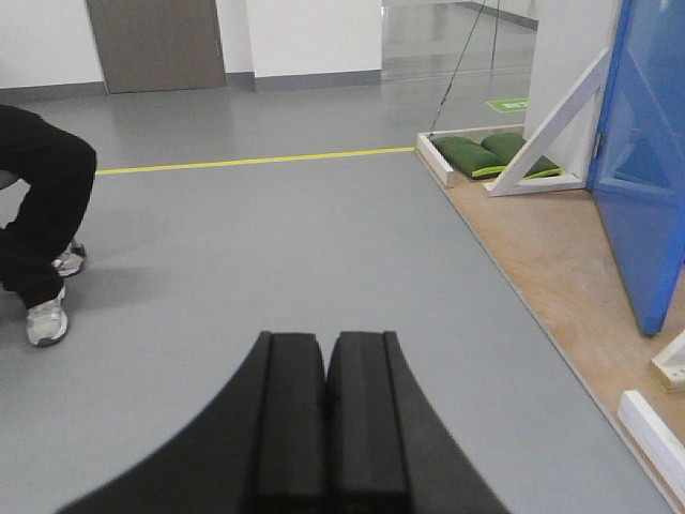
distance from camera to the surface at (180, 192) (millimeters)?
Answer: Roughly 2436 mm from the viewpoint.
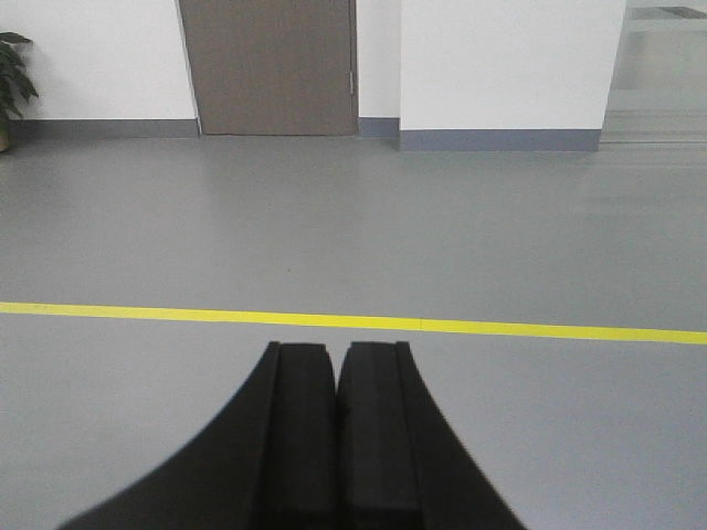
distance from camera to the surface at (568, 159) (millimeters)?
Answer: Roughly 2556 mm from the viewpoint.
